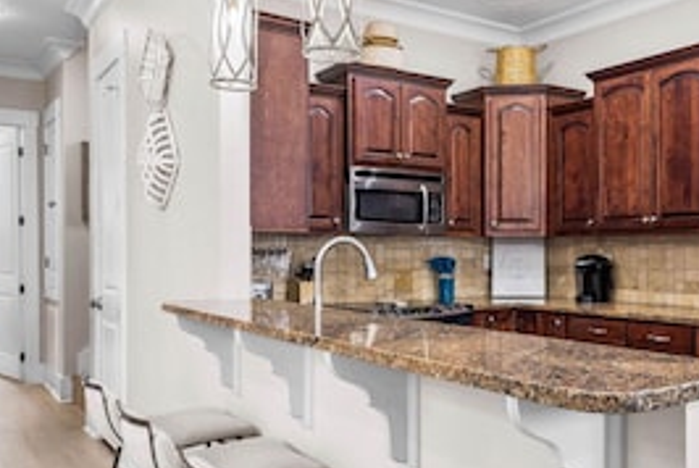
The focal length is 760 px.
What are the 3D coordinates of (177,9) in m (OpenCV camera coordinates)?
(-0.75, -1.02, 3.72)

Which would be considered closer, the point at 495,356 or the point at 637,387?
the point at 637,387

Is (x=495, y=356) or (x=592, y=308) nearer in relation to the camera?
(x=495, y=356)

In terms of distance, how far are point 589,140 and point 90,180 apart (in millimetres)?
3494

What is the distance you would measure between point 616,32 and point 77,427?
15.0 feet

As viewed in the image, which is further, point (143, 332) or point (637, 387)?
point (143, 332)

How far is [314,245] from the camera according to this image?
197 inches

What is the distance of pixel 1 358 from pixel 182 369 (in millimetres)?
5178

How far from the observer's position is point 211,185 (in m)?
3.24

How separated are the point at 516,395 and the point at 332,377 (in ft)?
3.64

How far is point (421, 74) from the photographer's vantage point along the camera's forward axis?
4.93 m

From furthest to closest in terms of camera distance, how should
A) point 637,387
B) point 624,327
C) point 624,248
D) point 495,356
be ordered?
point 624,248 → point 624,327 → point 495,356 → point 637,387

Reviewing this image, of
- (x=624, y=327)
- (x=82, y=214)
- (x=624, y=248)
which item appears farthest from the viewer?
(x=82, y=214)

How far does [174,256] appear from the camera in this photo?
3700 mm

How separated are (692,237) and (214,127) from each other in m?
2.91

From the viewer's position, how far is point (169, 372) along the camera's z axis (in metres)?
3.67

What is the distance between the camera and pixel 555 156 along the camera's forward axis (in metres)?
4.99

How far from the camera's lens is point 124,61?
14.8 feet

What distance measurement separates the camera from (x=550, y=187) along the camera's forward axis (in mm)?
5009

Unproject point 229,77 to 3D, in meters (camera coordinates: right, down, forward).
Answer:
(-0.38, -0.52, 2.71)

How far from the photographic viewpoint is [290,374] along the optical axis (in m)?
2.40

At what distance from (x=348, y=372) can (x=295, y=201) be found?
2342mm

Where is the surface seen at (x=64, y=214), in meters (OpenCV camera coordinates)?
(-2.15, -0.14, 6.45)
